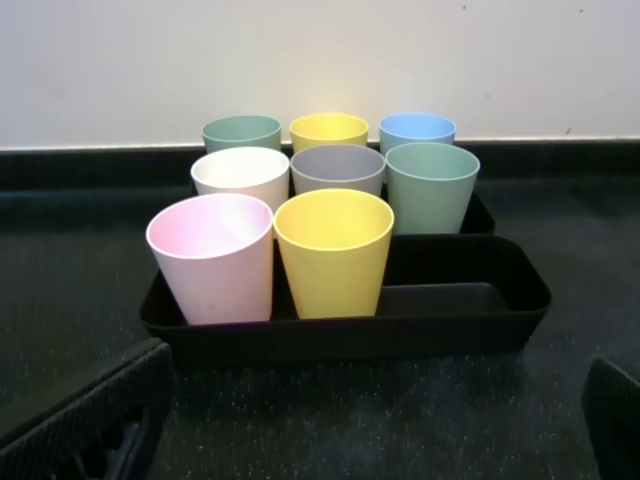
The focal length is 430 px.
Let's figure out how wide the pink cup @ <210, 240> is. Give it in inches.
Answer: 2.6 in
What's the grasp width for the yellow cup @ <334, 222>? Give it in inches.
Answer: That'd be about 2.5 in.
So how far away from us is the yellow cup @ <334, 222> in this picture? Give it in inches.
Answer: Around 12.0 in.
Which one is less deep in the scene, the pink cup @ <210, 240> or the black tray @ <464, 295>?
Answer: Closer: the pink cup
